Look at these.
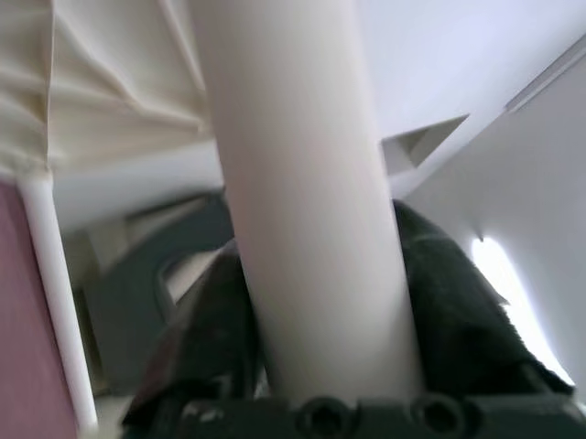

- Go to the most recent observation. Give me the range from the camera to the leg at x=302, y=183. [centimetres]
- 6.3 centimetres
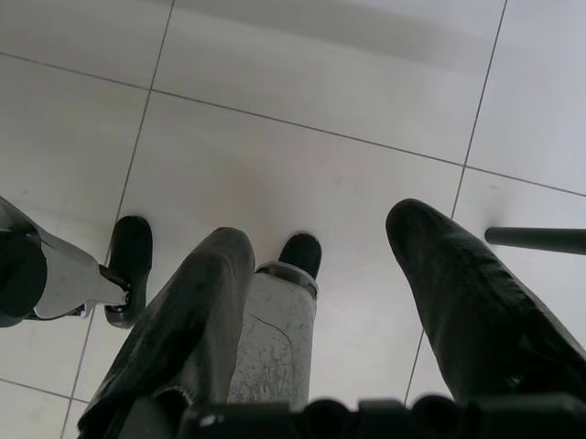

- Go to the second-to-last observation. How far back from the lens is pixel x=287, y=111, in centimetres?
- 6.2 centimetres
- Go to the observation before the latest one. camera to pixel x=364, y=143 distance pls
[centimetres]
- 6.4 centimetres
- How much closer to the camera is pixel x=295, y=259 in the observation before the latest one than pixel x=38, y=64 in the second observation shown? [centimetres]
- 57.4 centimetres
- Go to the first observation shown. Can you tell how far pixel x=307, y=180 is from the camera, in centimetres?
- 6.2 centimetres
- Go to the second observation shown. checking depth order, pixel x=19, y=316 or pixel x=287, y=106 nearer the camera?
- pixel x=19, y=316
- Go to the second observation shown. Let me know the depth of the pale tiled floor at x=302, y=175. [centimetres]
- 61.8 centimetres
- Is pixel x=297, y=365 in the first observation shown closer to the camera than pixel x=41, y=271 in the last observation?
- yes
